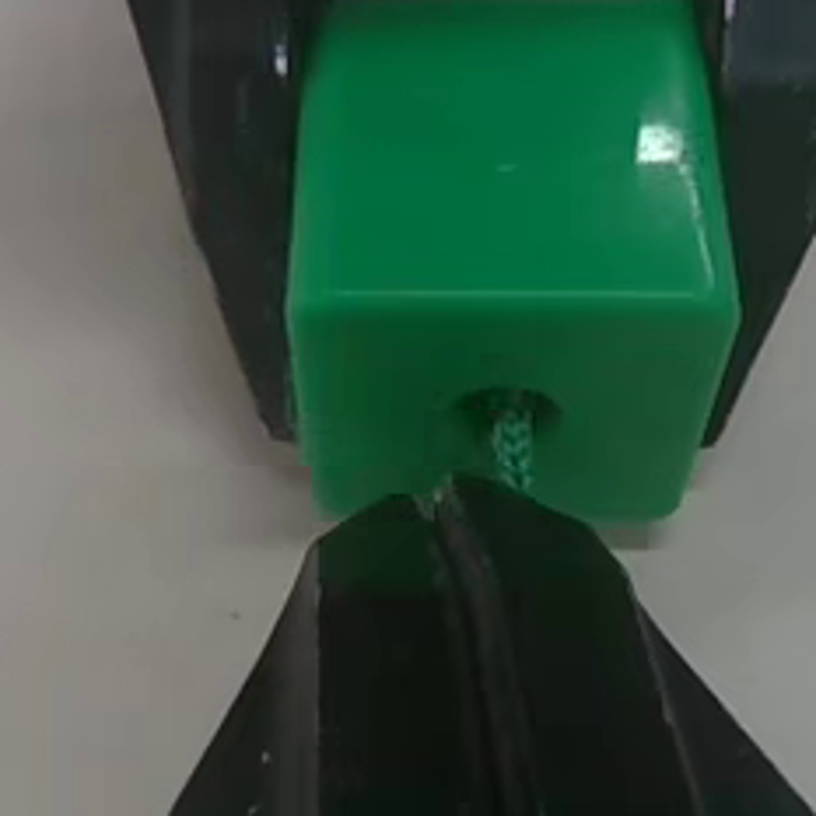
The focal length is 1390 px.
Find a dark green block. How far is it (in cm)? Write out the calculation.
Location: (513, 257)
Edges: (292, 260), (733, 260)
Size in the image = 733 − 292 = 441 px
Physical size ≈ 2.9 cm
Distance from the camera = focal length × physical size / size in the image = 1390 × 2.9 / 441 = 9.1 cm
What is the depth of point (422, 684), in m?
0.069
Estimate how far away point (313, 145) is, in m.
0.099
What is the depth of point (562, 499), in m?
0.106
